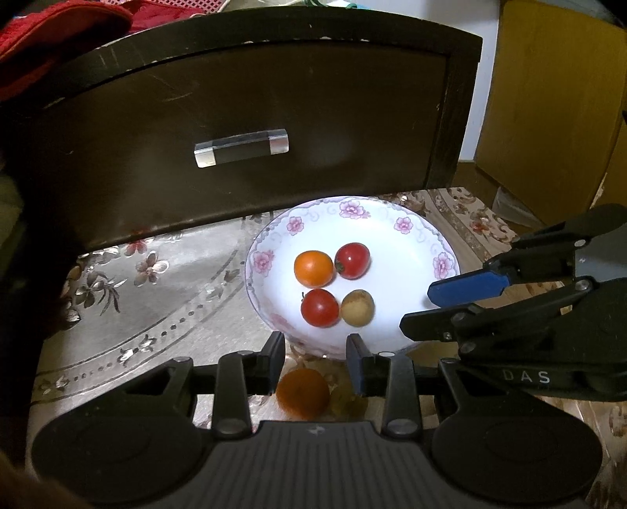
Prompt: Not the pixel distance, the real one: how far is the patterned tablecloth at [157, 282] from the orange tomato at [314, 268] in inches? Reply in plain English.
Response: They're about 6.3 inches apart.

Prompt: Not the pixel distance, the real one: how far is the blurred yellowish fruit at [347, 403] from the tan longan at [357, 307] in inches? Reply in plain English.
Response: They're about 2.8 inches apart.

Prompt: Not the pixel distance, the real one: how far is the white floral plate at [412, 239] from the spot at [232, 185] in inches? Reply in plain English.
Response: They're about 7.6 inches apart.

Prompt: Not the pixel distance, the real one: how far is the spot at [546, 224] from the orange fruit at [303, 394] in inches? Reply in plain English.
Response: They're about 30.5 inches apart.

